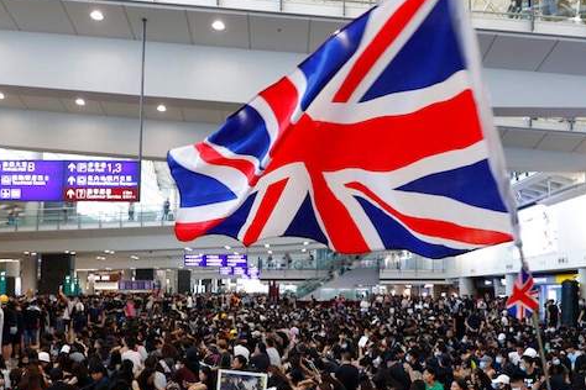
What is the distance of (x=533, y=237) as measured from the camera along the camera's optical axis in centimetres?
3639

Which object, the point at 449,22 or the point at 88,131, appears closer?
the point at 449,22

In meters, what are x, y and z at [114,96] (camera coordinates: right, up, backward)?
(-3.93, 2.16, -15.43)

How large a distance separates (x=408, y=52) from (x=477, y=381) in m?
8.67

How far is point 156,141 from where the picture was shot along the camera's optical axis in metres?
19.7

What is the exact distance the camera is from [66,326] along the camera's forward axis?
82.9 feet

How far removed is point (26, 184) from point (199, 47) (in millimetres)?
4838

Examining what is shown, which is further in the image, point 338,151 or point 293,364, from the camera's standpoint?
point 293,364

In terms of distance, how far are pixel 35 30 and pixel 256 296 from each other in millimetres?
40009

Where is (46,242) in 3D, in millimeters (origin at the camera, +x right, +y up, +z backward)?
(-14171, -2748, -40153)

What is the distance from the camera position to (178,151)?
624cm

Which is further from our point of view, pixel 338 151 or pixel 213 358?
pixel 213 358

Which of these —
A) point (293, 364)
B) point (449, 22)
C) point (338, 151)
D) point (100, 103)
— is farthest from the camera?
point (100, 103)

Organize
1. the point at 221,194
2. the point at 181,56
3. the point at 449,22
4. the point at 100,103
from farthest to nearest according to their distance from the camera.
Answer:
the point at 100,103
the point at 181,56
the point at 221,194
the point at 449,22

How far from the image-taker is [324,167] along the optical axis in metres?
4.87

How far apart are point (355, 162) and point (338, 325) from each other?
2023 cm

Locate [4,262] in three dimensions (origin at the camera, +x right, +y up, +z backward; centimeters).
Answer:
(-2708, -634, -6558)

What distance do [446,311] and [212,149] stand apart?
31.8 meters

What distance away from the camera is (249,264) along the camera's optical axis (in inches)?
2100

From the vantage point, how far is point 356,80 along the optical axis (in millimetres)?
4463

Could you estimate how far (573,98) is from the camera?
593 inches

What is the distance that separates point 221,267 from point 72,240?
39.3 feet

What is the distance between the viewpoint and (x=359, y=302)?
45.6 m
